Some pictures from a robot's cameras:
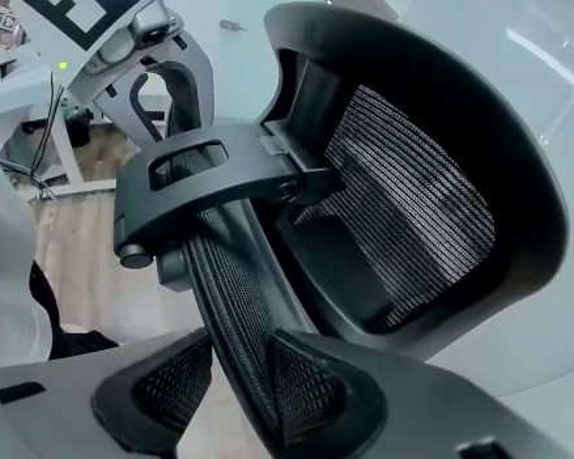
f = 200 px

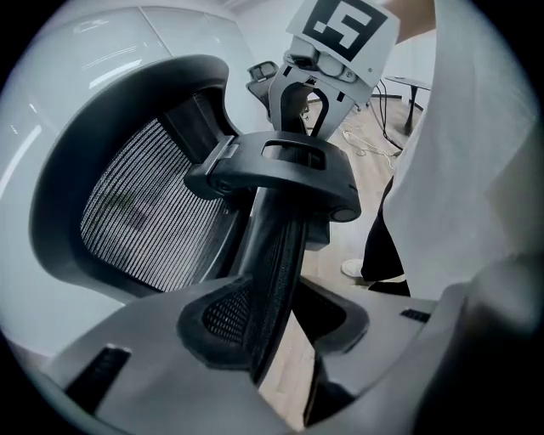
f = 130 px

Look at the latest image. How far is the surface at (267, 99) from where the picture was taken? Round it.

113 cm.

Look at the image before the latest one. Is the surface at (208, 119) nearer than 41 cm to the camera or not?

yes

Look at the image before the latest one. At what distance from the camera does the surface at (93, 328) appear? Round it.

Somewhere near 49 cm.

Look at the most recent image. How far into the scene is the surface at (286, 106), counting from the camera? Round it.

About 15 cm from the camera.

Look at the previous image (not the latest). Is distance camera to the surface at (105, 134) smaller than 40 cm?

no

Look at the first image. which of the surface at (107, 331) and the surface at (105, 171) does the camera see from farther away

The surface at (105, 171), by depth.

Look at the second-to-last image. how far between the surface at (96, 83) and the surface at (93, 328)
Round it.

roughly 89 cm

